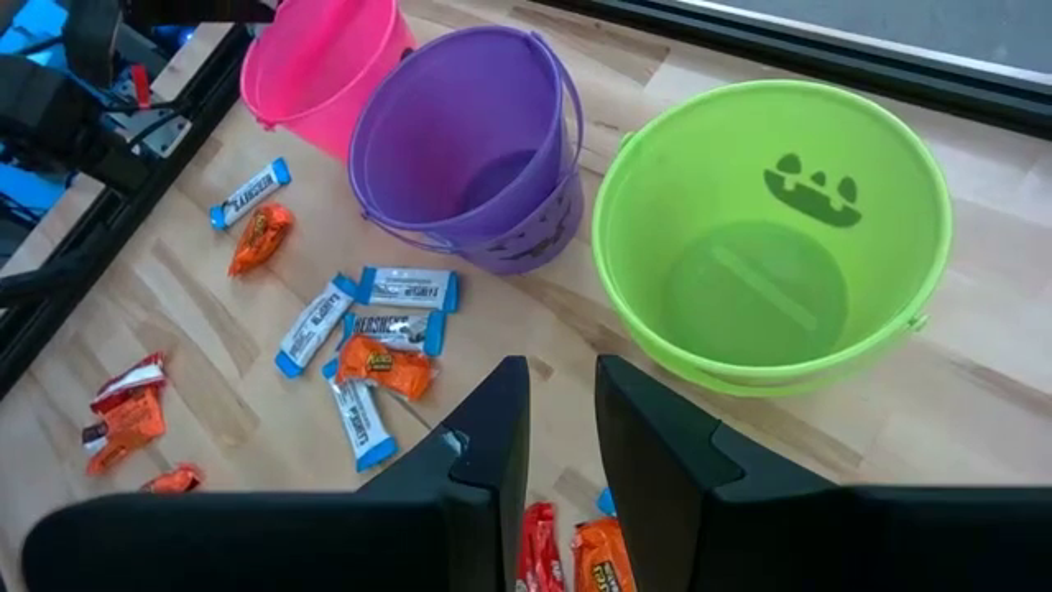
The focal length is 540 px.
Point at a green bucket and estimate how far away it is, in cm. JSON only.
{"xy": [773, 231], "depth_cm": 33.9}
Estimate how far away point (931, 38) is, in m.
1.202
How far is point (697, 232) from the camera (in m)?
0.355
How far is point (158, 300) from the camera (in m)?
0.554
